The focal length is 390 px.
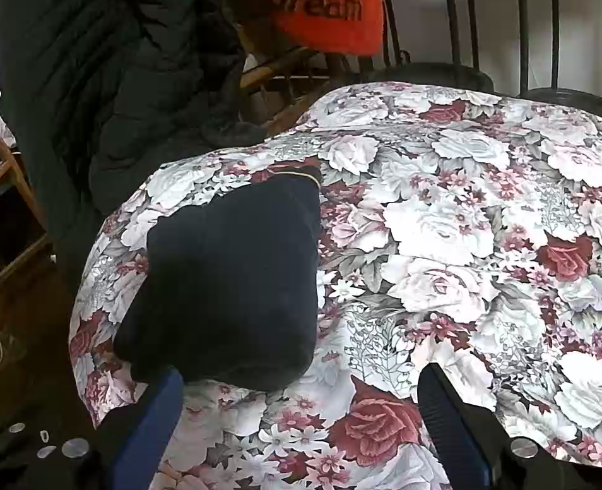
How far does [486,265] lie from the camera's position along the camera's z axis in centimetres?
35.9

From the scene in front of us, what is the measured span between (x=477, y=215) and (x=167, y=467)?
1.252 feet

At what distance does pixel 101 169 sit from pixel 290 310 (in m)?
0.371

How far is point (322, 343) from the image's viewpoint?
0.309 metres

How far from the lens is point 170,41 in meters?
0.419

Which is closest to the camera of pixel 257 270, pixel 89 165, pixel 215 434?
pixel 215 434

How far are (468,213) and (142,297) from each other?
341 mm

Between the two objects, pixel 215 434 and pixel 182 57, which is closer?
pixel 215 434

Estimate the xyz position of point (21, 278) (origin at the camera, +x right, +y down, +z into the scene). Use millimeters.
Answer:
(-1025, 105, 1157)

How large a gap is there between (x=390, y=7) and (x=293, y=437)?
1212 mm

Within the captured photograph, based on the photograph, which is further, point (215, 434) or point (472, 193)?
point (472, 193)

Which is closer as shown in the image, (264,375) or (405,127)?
(264,375)

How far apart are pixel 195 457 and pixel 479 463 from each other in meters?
0.230

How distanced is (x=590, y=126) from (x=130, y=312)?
2.109 feet

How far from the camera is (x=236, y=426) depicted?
259 mm

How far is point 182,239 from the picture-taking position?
0.374m

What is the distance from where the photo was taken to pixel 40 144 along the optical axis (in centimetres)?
42.8

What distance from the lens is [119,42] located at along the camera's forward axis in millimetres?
485

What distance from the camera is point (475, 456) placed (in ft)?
0.236

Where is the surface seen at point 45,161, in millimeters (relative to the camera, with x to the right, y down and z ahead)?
(-347, -119, 440)

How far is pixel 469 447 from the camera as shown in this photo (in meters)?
0.076

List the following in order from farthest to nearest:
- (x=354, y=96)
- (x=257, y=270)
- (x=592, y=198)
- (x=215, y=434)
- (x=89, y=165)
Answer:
(x=354, y=96), (x=89, y=165), (x=592, y=198), (x=257, y=270), (x=215, y=434)

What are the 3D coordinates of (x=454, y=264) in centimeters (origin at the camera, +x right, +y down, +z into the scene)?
(15.2, 1.8, 36.6)
